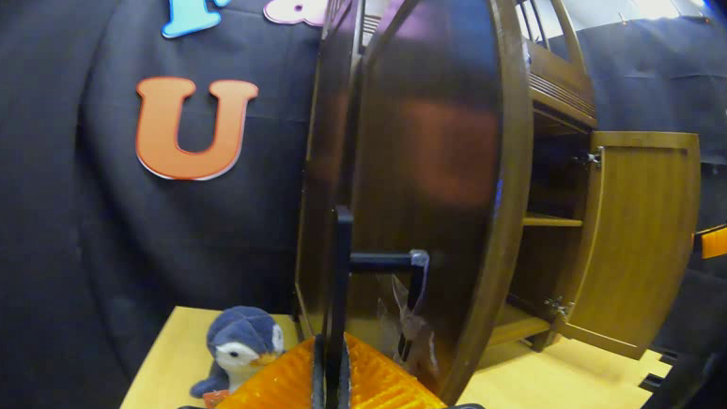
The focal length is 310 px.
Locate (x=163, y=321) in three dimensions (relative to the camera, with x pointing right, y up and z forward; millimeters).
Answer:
(-528, -362, 621)

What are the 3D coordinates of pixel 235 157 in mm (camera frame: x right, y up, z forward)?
(-302, 129, 658)

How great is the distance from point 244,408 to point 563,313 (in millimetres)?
684

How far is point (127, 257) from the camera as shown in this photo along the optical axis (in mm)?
562

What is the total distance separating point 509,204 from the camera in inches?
4.12

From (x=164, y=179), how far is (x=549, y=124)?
2.760 ft

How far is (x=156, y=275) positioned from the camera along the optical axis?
60.2 centimetres

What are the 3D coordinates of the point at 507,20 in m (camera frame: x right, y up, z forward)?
(0.065, 0.089, 0.096)

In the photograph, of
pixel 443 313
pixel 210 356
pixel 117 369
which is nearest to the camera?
pixel 443 313

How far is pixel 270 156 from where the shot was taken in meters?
0.69

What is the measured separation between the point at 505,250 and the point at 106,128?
0.79 metres

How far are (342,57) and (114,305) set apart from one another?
33.05 inches

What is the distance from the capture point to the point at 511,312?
2.064 feet

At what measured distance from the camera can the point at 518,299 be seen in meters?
0.66

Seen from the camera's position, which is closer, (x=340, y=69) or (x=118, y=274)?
(x=340, y=69)

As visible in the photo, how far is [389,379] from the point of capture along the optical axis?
93mm

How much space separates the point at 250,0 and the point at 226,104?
1.262 feet

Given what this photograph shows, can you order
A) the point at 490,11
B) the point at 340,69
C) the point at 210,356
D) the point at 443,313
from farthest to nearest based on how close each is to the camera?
the point at 210,356
the point at 340,69
the point at 443,313
the point at 490,11

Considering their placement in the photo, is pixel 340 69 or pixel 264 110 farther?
pixel 264 110

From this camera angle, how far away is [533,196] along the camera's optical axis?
65.5 cm

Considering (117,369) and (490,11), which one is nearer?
(490,11)

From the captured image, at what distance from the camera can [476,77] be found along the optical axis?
0.11 metres

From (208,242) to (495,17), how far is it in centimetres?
72.8
